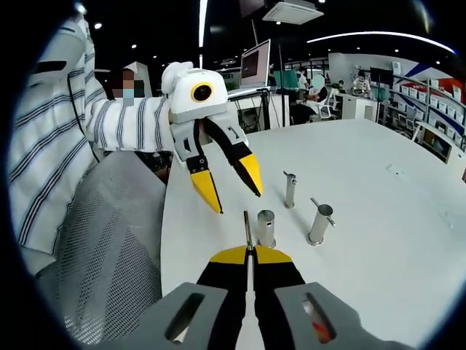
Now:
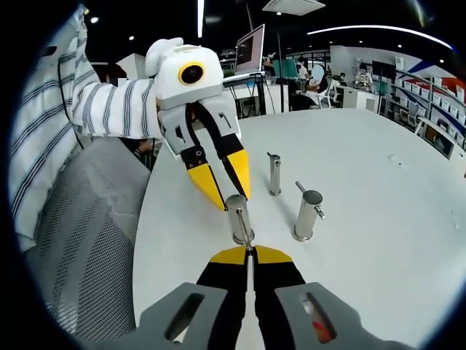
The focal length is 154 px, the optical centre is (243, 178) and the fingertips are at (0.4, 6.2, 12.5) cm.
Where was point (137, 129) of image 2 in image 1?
[151, 143]
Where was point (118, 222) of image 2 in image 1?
[138, 233]
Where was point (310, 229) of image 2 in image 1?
[322, 235]
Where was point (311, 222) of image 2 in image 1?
[323, 229]
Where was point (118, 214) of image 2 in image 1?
[137, 226]
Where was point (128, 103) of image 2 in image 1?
[141, 119]
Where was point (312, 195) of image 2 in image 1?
[325, 208]
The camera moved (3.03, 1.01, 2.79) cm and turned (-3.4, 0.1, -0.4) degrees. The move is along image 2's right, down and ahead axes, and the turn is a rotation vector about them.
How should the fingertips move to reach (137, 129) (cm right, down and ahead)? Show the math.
In image 1: (151, 143)
Lens distortion: too large to triangulate
Estimated depth ≈ 19.9 cm
Right of the camera ≈ -17.1 cm
Down from the camera ≈ -7.9 cm
Offset = (right, down, depth) - fingertips = (-17.1, -7.9, 19.9) - (0.4, 6.2, 12.5) = (-17.5, -14.1, 7.4) cm
If I closed now, would that point be between the fingertips? no
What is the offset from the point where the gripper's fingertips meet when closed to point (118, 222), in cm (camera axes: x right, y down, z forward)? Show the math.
In image 1: (138, 233)
Lens distortion: too large to triangulate
Estimated depth ≈ 20.1 cm
Right of the camera ≈ -22.5 cm
Down from the camera ≈ 7.9 cm
Offset = (right, down, depth) - fingertips = (-22.5, 7.9, 20.1) - (0.4, 6.2, 12.5) = (-22.9, 1.7, 7.6) cm
If I closed now, would that point be between the fingertips? no
